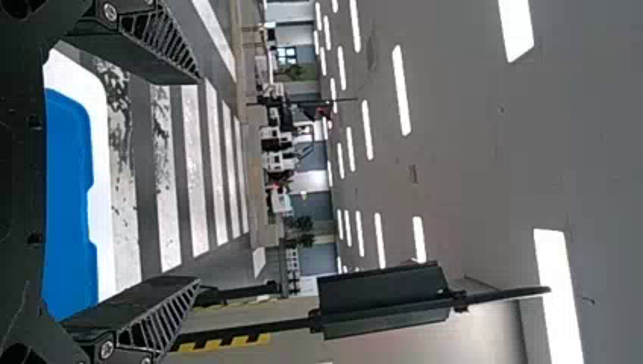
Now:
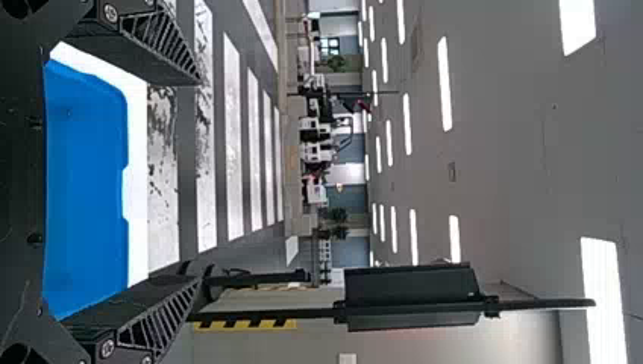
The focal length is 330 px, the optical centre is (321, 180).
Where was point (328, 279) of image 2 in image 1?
[297, 289]
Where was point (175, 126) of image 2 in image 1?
[130, 141]
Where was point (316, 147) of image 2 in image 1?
[278, 156]
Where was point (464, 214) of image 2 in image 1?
[428, 215]
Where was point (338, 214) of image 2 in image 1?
[304, 222]
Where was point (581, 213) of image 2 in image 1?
[533, 206]
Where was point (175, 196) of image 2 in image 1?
[134, 214]
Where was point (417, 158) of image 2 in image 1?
[379, 163]
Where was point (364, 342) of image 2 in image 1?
[340, 349]
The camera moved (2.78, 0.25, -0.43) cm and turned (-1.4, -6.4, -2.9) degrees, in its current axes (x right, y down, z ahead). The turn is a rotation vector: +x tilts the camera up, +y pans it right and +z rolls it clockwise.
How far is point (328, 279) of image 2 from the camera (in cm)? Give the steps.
Same point in image 1: (297, 289)
Lens distortion: small
Without the rotation = (297, 289) rotated by (1.4, 6.4, 2.9) degrees = (329, 279)
Parallax in x = 329 − 328 = 1 px, too small to triangulate
Estimated depth ≈ 1280.8 cm
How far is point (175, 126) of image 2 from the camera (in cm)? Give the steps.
Same point in image 1: (130, 141)
Lens distortion: small
Without the rotation = (130, 141) rotated by (1.4, 6.4, 2.9) degrees = (178, 127)
Parallax in x = 178 − 175 = 3 px, too small to triangulate
Estimated depth ≈ 237.0 cm
